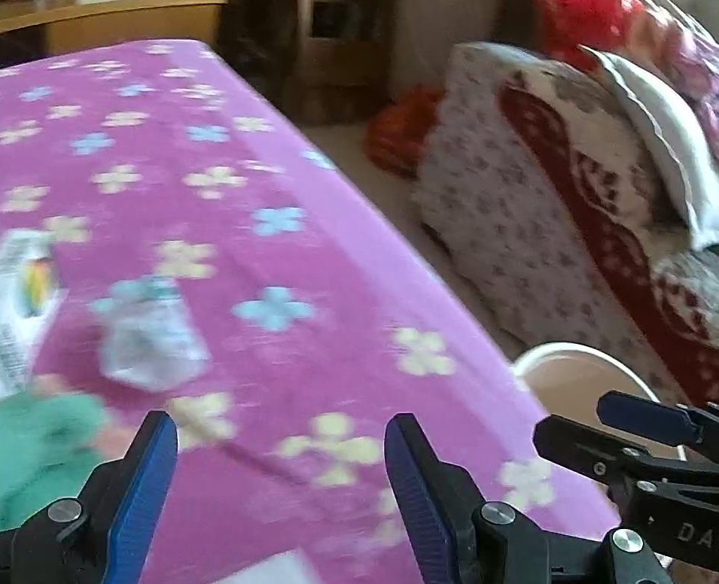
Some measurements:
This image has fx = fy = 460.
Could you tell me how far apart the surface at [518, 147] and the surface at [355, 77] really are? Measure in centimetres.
Roughly 79.1 centimeters in a straight line.
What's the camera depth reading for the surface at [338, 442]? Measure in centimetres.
Estimated at 23.3 centimeters.
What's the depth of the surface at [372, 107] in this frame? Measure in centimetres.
Looks like 151.4 centimeters.
